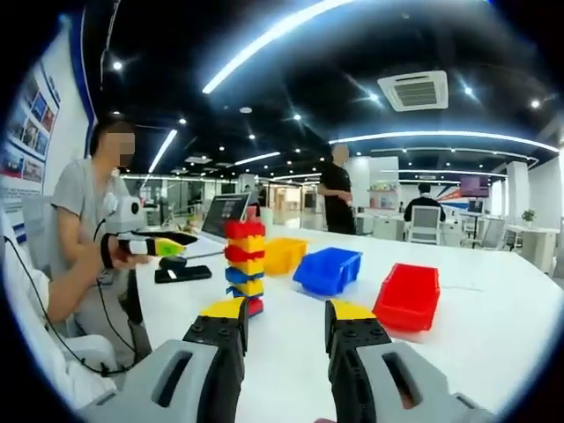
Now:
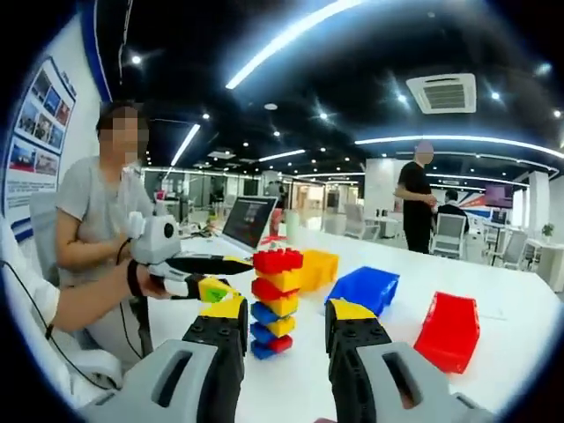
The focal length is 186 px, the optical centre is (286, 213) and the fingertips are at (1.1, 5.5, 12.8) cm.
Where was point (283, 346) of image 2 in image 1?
[255, 309]
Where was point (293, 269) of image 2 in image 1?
[257, 235]
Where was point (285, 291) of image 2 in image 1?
[250, 252]
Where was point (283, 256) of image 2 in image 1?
[248, 223]
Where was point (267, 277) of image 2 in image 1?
[236, 242]
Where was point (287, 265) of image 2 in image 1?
[252, 231]
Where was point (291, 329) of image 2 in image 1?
[260, 291]
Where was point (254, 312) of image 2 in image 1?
[227, 276]
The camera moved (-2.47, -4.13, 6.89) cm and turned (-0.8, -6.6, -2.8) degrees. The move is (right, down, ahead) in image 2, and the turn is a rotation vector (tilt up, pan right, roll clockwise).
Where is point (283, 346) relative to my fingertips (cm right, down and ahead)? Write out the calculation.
In image 1: (255, 309)
Lens distortion: too large to triangulate
Depth by eye ~ 22.4 cm
Right of the camera ~ -0.4 cm
Down from the camera ~ 19.9 cm
From the fingertips = (right, down, depth) - fingertips = (-0.4, 19.9, 22.4) - (1.1, 5.5, 12.8) = (-1.5, 14.4, 9.6) cm
Between the fingers? no
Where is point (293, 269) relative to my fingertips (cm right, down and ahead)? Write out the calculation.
In image 1: (257, 235)
Lens distortion: small
Corrected for the turn = (257, 235) rotated by (0.8, 6.6, 2.8) degrees = (278, 231)
Disparity in y = 231 - 269 = -38 px
Pixels from centre = 231 - 213 = 18 px
Depth = (focal length * move down - pixels from centre * move ahead) / disparity = (186 * (-4.13) - 18 * 6.89) / (-38) = (-768.18 - 124.02) / (-38) = -892.2 / (-38) = 23.5 cm
Right of the camera ~ 0.9 cm
Down from the camera ~ 7.3 cm
From the fingertips = (right, down, depth) - fingertips = (0.9, 7.3, 23.5) - (1.1, 5.5, 12.8) = (-0.2, 1.8, 10.7) cm
Between the fingers? no
